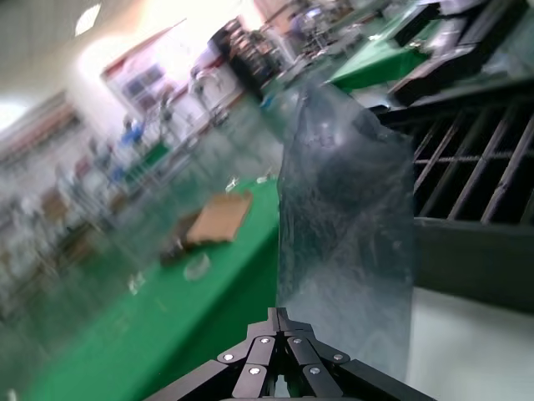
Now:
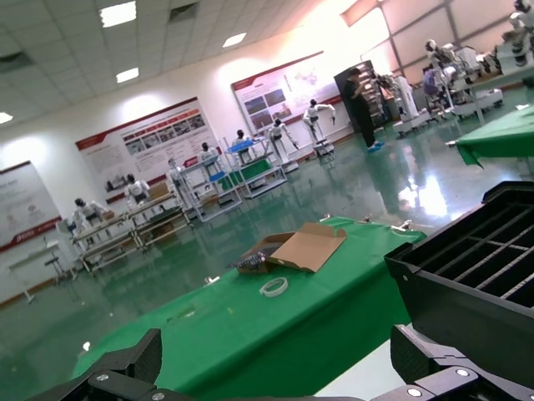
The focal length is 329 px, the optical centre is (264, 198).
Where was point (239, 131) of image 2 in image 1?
[125, 121]
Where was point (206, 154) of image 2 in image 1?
[95, 155]
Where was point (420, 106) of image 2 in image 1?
[294, 54]
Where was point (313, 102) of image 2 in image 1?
[193, 72]
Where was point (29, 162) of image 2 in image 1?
out of view
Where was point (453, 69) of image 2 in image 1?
[313, 13]
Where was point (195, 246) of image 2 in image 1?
[116, 252]
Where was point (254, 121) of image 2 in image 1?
[136, 106]
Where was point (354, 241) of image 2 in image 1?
[260, 199]
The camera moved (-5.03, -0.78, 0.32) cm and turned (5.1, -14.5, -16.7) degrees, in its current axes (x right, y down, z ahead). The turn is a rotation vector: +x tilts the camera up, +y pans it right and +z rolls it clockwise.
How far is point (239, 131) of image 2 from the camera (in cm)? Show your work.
Same point in image 1: (125, 121)
Lens distortion: small
Without the rotation = (125, 121) rotated by (-5.1, 14.5, 16.7) degrees = (237, 133)
Shift in x = 237 - 239 = -2 px, too small to triangulate
Estimated depth ≈ 741.6 cm
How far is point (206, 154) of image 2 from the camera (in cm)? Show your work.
Same point in image 1: (95, 155)
Lens distortion: small
Without the rotation = (95, 155) rotated by (-5.1, 14.5, 16.7) degrees = (203, 156)
Shift in x = 203 - 206 = -3 px, too small to triangulate
Estimated depth ≈ 696.2 cm
